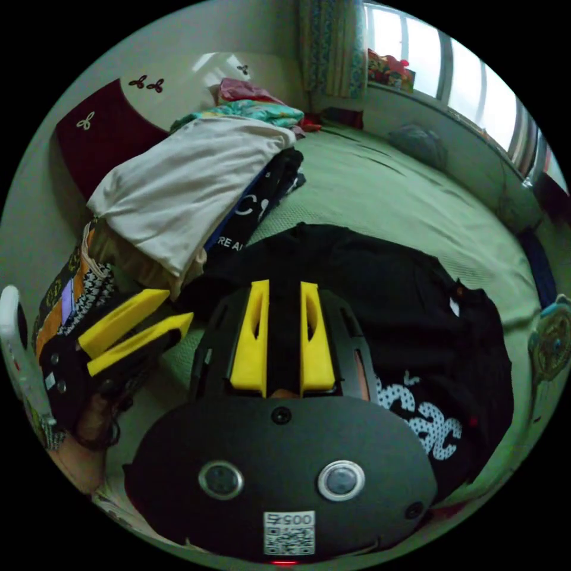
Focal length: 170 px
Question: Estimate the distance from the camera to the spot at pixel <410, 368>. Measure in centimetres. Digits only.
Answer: 21.6

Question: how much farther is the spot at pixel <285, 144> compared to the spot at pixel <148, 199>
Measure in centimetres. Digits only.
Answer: 5.9

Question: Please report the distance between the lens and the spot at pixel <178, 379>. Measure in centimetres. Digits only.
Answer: 24.7

